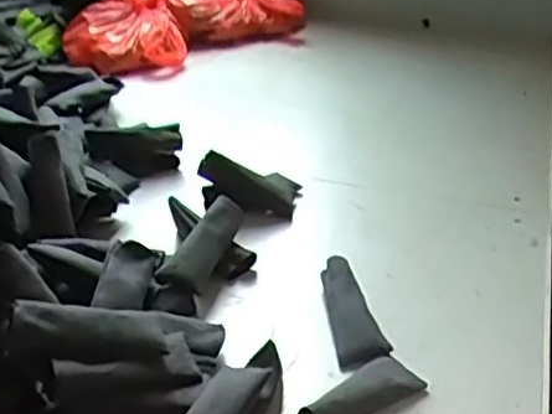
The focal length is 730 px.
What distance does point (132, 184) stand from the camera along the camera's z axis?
0.81m

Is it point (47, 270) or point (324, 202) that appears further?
point (324, 202)

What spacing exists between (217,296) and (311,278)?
0.09 metres

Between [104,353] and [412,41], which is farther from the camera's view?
[412,41]

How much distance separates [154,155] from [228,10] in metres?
0.42

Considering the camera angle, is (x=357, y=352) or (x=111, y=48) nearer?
(x=357, y=352)

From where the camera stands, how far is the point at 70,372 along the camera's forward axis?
503 mm

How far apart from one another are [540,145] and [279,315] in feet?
1.71

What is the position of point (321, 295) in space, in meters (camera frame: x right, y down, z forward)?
(0.042, 0.080, 0.655)

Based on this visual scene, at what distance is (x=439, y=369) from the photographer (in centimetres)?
56.1

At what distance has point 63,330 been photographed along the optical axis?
1.667 ft

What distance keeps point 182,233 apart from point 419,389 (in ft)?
0.94

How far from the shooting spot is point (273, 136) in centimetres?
102.0

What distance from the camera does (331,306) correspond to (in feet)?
2.00

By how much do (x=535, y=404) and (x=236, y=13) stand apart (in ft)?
2.69

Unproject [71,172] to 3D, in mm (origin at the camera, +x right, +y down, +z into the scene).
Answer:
(-194, -32, 710)

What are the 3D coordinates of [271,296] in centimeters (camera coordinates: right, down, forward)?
(-0.4, 8.3, 66.9)

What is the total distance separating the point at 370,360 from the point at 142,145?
1.292 ft

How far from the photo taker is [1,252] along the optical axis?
1.744 ft

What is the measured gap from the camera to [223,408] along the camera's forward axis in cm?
49.8

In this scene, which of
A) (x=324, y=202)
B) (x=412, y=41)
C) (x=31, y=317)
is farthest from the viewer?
(x=412, y=41)

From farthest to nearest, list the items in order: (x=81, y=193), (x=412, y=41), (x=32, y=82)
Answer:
(x=412, y=41) > (x=32, y=82) > (x=81, y=193)

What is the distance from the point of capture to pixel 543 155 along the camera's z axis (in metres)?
0.98
